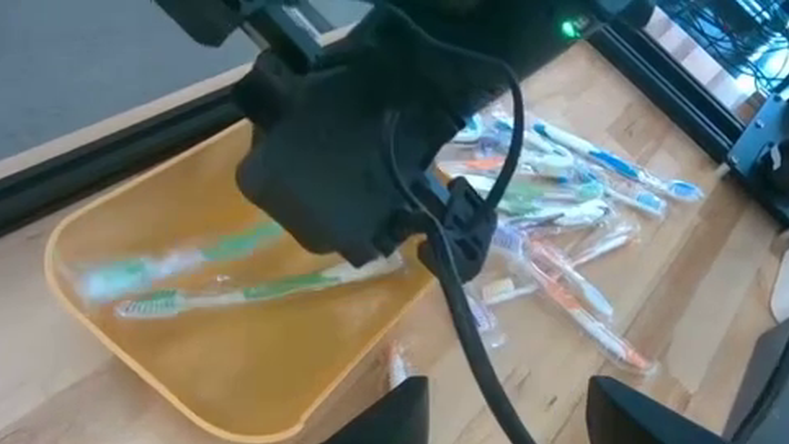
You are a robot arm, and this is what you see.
Query: Figure out the distance from the fingertips to the toothbrush located at <165, 302>. (Unit: cm) Digits only.
Result: 25.2
Query: For alignment with the orange tray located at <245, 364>, what lateral step should the arm take (cm)? Digits only. Use signs: + is right.
Result: -14.5
Query: how far away is the orange tray from the camera in this shot
(Unit: cm) Digits only.
Result: 31.7
